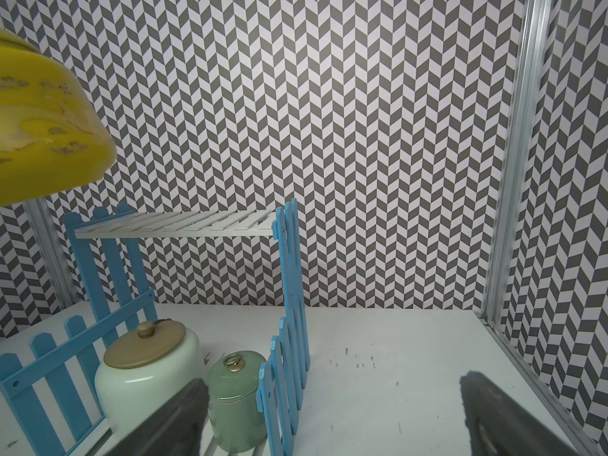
to point at the small grey-green canister near (238, 421) how must the gripper move in left right and up down
A rough figure will do. Spell it out. Answer: Ninety-nine millimetres to the left, then two hundred forty-three millimetres down.
Calculate the gripper-frame translation, excluding approach, that aligns the gripper with the blue side fence near (279, 396). A rough figure will do. Spell it out. Answer: Forty-seven millimetres to the left, then one hundred ninety-eight millimetres down.
The tan lid near (144, 344): left or right of the hand? Answer: Left.
How much distance separates the camera from the tan lid near (144, 344)? A rough figure will do. Spell it out. Answer: Three hundred fifty-eight millimetres.
